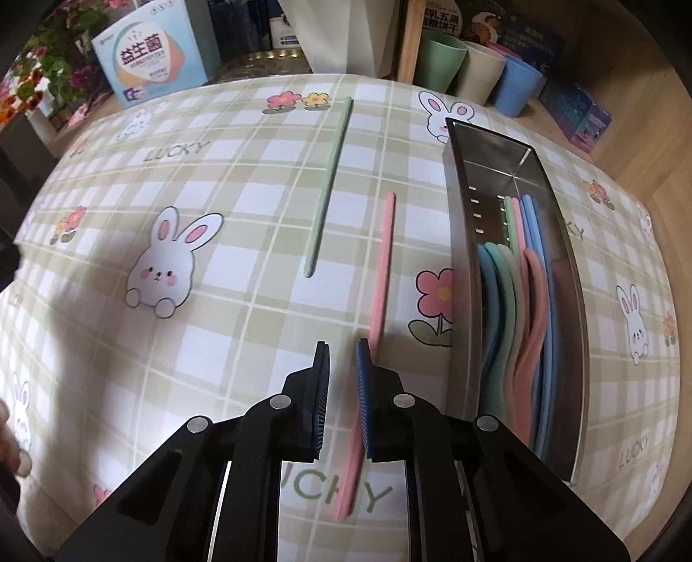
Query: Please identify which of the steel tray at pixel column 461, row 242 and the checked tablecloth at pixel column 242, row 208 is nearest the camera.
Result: steel tray
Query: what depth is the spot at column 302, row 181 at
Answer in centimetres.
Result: 20.2
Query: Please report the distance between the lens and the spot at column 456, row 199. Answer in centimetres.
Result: 16.4
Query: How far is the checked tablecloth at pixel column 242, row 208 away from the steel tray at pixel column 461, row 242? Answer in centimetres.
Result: 15.9
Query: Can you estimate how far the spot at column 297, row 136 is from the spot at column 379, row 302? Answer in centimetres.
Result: 17.9
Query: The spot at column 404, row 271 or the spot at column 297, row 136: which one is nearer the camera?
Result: spot at column 404, row 271
